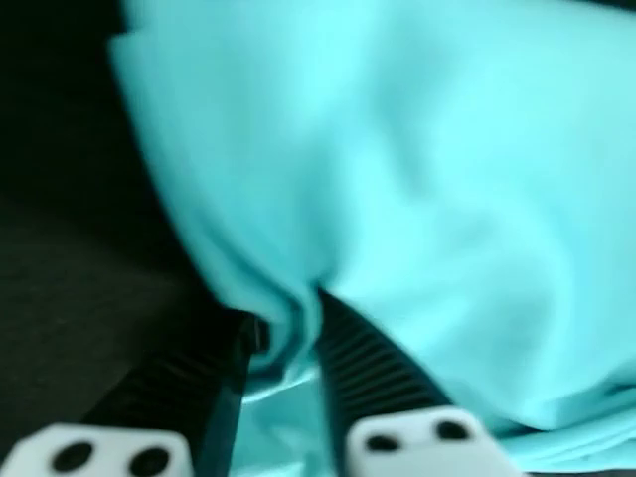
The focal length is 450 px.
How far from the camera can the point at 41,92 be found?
0.10 m

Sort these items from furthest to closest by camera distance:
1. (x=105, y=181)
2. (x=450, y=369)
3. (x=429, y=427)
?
(x=450, y=369) > (x=105, y=181) > (x=429, y=427)

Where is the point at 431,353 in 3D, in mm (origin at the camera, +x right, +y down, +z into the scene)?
(39, 39, 154)

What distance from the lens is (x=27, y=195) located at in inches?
4.43

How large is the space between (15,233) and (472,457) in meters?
0.12

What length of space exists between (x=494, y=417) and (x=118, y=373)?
5.16 inches

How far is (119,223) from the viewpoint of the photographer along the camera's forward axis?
11.7cm

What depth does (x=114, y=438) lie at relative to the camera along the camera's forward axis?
73 mm

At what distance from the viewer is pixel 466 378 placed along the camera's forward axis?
0.522 ft

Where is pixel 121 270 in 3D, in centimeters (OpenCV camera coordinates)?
(-5.3, 0.9, 12.2)

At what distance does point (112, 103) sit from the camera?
10.5cm

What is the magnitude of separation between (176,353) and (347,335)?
0.04 meters

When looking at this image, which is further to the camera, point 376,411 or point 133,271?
point 133,271

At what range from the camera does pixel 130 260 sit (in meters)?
0.12

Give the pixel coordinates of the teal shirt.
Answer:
(417, 179)

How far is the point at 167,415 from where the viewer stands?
3.25 inches

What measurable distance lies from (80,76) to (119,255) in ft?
0.15

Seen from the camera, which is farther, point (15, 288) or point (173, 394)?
point (15, 288)
